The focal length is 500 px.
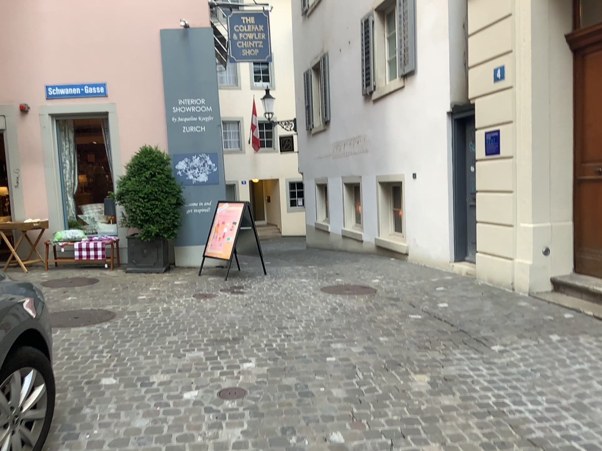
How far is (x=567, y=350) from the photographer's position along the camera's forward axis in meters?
3.76

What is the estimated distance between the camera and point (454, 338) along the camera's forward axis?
405cm

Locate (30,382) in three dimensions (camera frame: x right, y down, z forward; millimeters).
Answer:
(-1218, 722, 2297)

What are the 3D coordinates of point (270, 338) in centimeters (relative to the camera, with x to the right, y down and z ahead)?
(-21, 91, 403)

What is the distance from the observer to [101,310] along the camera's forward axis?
187 inches

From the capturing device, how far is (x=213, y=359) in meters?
3.57

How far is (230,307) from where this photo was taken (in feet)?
16.1

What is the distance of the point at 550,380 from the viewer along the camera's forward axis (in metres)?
3.27

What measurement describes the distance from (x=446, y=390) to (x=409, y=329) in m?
1.19

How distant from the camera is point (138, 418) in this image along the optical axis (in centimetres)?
272

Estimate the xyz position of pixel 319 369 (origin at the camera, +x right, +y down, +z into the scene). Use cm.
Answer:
(16, 98, 341)

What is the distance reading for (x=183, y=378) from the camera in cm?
324

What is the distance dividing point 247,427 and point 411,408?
3.12 feet

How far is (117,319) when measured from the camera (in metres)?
4.48
